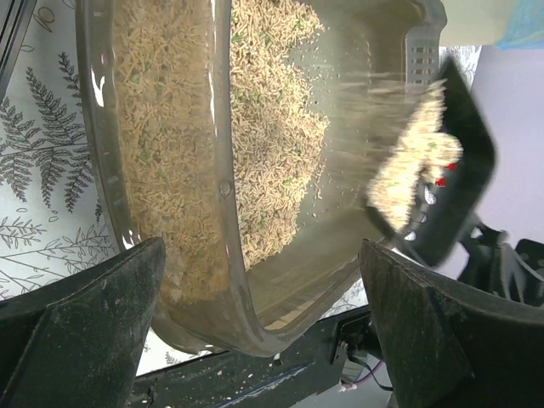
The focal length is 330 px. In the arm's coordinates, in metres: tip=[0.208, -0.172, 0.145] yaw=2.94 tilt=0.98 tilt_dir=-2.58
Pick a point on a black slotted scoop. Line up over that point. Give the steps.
Black slotted scoop: at (443, 218)
Where the gripper would land: (132, 200)
Offset right in the image ≈ 0.152 m
Offset up in the image ≈ -0.014 m
Image right, in the arm's axes = (cos(yaw), sin(yaw)) = (cos(2.94), sin(2.94)) = (-0.980, 0.200)
Image up, in the arm's axes = (-sin(yaw), cos(yaw)) = (-0.200, -0.980)
Move = offset right × image right + offset up × image up = 0.152 × (-0.980, 0.200) + (-0.014) × (-0.200, -0.980) = (-0.146, 0.044) m
Target = tip + move = (0.208, -0.172) + (-0.146, 0.044) = (0.062, -0.128) m
Length of the move = √((-0.146)² + 0.044²) = 0.152 m
Lined up to begin with (within 0.02 m)? 0.152 ≥ 0.02, so no
